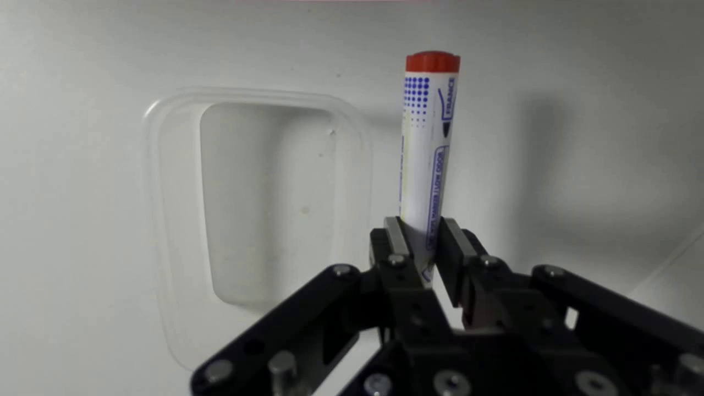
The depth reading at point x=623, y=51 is 25.6cm.
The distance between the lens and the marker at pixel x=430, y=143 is 15.0cm.
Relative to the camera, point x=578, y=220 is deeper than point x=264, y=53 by 7.4cm.
